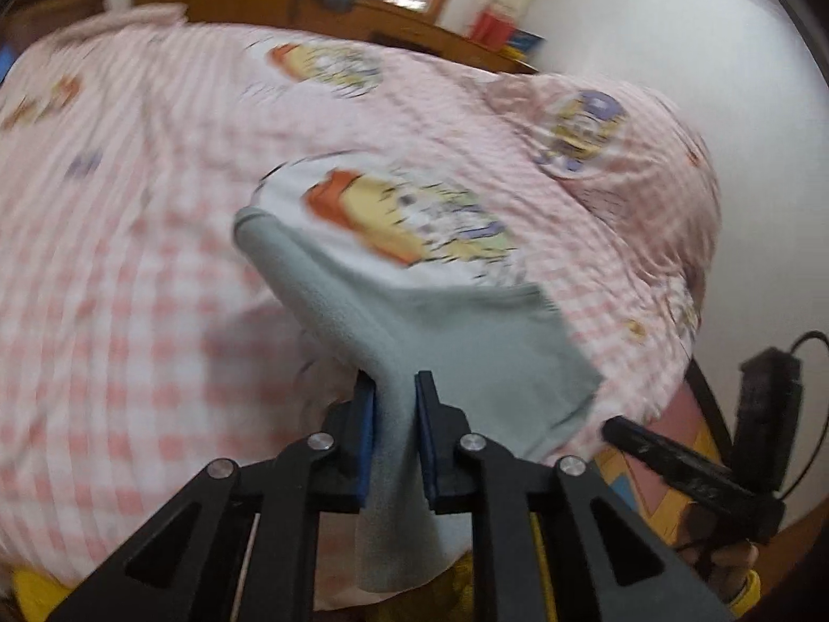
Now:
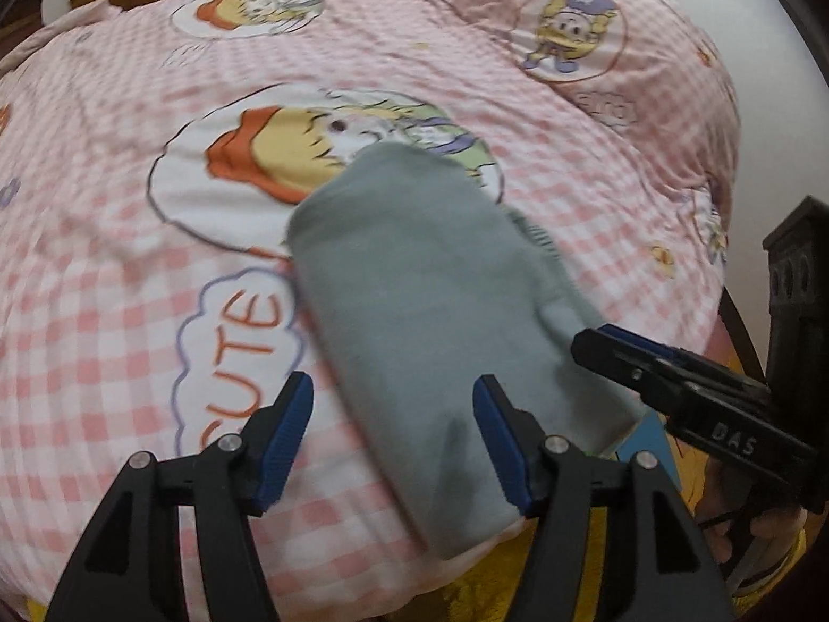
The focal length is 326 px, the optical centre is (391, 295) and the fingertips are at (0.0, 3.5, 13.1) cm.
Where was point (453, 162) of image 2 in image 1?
[488, 245]
